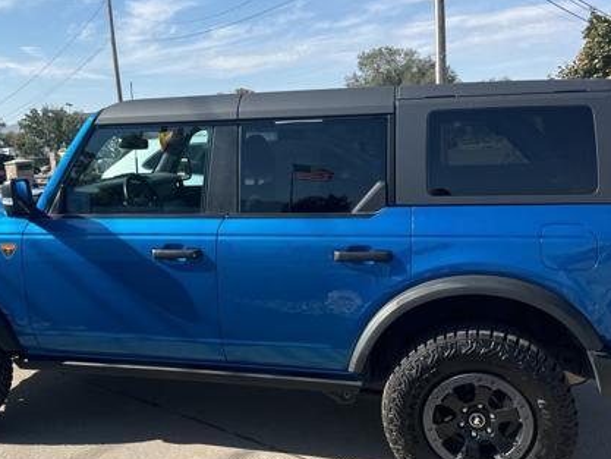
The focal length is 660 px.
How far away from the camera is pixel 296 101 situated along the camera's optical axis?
3216 mm

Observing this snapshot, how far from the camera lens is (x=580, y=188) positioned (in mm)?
2864

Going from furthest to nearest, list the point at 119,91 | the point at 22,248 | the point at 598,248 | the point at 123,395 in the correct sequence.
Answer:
1. the point at 119,91
2. the point at 123,395
3. the point at 22,248
4. the point at 598,248

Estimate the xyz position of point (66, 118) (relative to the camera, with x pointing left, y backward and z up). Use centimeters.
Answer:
(2415, -6558, 1125)

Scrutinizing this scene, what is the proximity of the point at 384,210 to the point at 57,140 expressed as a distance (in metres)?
67.4

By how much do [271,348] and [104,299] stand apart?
2.99 feet

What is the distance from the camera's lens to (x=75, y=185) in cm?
347

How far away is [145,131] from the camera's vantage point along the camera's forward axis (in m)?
3.43

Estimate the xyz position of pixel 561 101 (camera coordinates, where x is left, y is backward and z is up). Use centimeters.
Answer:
(-110, -293, 55)

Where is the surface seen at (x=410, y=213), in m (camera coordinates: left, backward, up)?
(-0.47, -2.98, 0.07)

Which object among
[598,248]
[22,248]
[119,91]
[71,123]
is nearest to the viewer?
[598,248]

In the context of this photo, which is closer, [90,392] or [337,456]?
[337,456]

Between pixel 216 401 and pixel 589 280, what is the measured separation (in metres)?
2.38

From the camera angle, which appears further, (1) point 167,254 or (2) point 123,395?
(2) point 123,395

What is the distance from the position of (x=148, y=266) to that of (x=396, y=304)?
123 centimetres

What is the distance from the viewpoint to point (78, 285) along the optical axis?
337 centimetres

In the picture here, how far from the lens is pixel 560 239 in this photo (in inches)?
111

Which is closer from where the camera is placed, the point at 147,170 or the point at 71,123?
the point at 147,170

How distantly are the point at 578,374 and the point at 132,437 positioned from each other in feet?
7.71

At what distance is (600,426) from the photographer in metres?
3.77

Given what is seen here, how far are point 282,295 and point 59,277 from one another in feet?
4.00

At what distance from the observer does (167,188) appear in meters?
3.36

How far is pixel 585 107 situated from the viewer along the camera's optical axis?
290 centimetres
